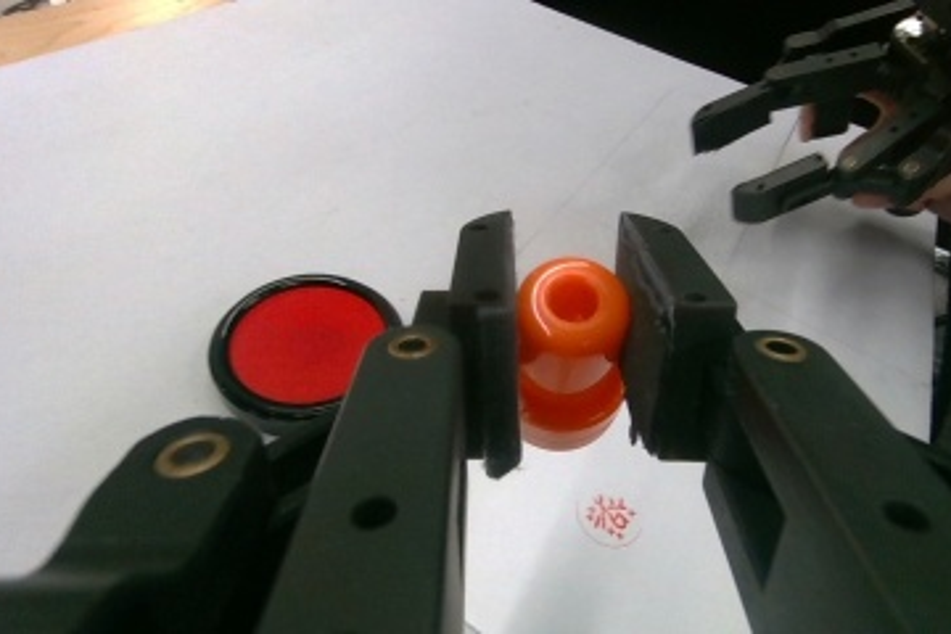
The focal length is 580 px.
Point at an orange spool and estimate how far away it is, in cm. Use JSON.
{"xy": [574, 307], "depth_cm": 10.2}
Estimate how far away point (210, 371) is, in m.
0.209
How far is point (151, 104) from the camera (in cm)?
30.9
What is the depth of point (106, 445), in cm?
18.5
